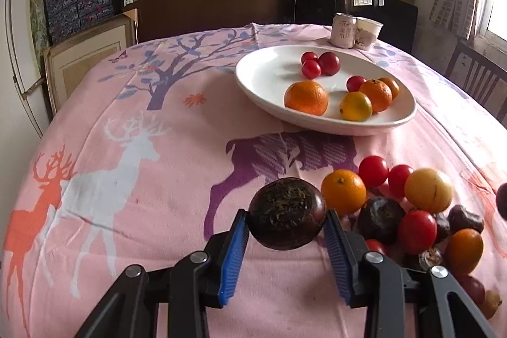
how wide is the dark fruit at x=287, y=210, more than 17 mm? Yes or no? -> Yes
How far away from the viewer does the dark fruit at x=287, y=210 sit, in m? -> ~0.110 m
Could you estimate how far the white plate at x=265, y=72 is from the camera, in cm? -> ~32.4 cm
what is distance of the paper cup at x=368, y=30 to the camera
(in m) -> ~0.482 m
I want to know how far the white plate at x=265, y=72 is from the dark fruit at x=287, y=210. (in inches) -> ~10.6 in
